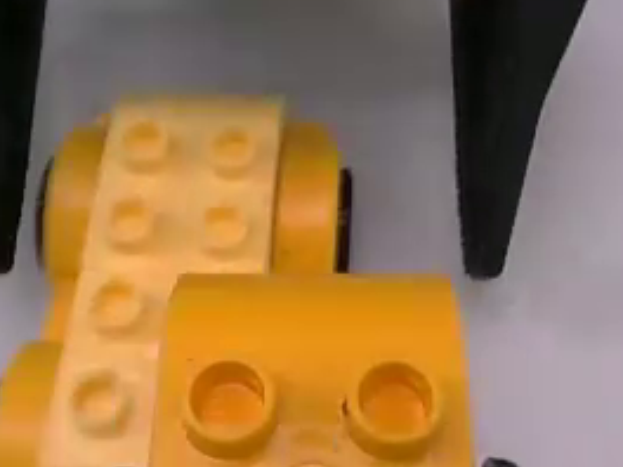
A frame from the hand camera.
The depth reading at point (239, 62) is 23.0 cm.
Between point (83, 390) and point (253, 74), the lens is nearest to point (83, 390).
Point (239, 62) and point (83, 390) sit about 10.9 cm from each other.
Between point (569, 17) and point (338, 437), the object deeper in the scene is point (569, 17).
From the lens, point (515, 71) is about 16.2 cm away.
